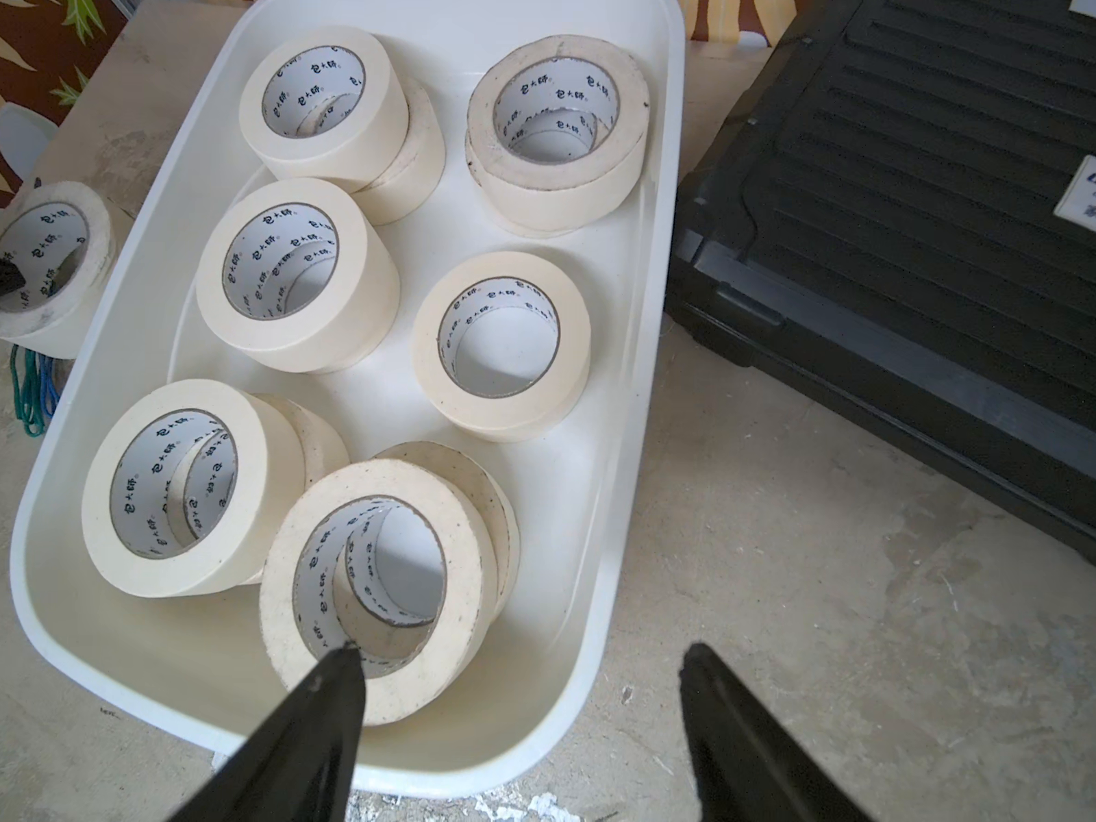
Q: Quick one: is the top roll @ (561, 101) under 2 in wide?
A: no
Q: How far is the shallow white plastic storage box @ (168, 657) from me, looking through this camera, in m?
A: 0.250 m
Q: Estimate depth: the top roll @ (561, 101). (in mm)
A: 335 mm
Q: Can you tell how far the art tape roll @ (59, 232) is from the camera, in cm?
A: 33.8 cm
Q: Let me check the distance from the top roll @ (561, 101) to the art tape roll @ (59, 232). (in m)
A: 0.379 m
